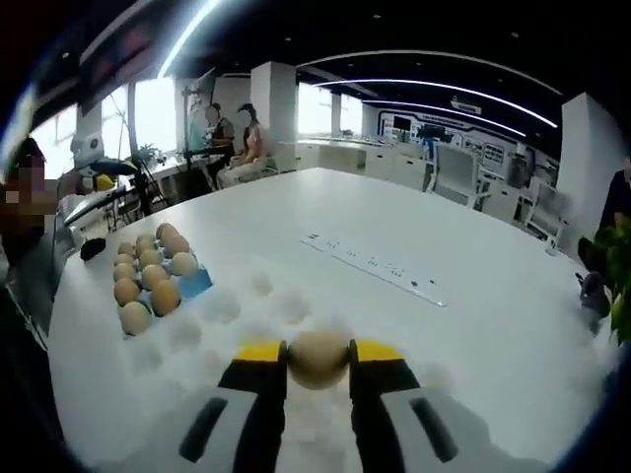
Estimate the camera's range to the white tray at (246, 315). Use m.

0.186 meters

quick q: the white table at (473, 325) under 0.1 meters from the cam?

no

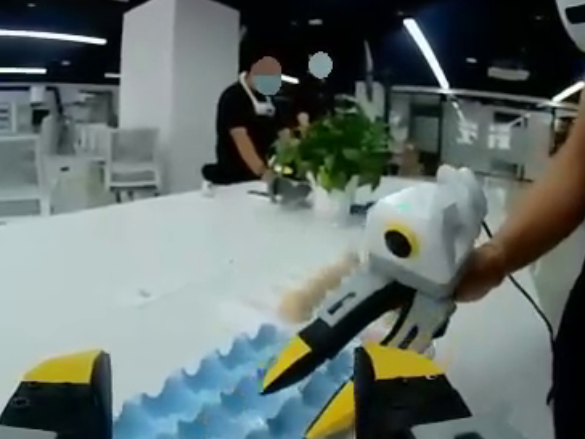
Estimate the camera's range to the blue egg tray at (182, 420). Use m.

0.222 meters

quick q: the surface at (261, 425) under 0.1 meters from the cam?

no

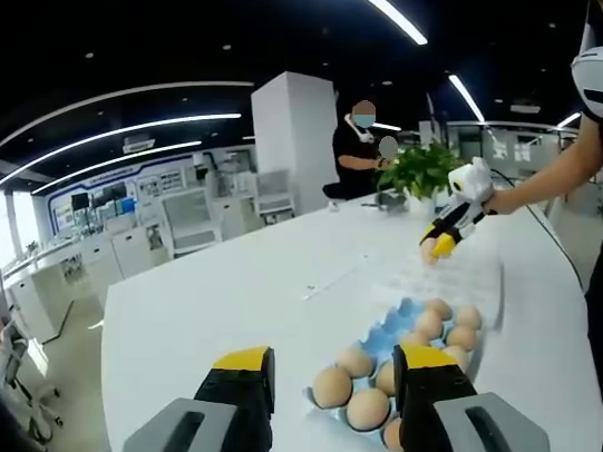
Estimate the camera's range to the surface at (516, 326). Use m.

0.230 meters

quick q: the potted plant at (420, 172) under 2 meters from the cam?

yes

